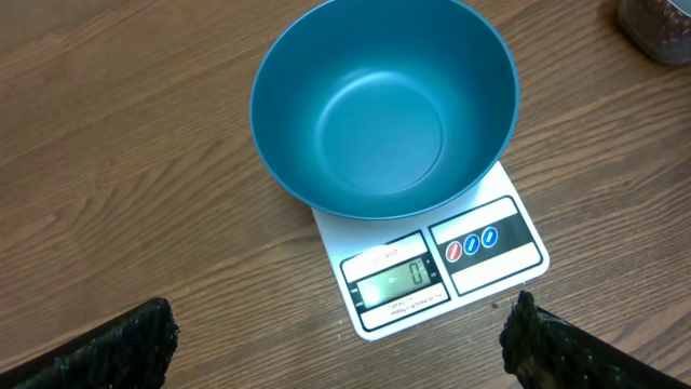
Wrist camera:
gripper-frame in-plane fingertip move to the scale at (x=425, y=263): right by 6.0 cm, down by 9.0 cm
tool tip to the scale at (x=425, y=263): 18.0 cm
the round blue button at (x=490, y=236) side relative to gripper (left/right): right
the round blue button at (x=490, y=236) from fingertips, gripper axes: right by 10.9 cm, down by 7.1 cm, forward by 15.2 cm
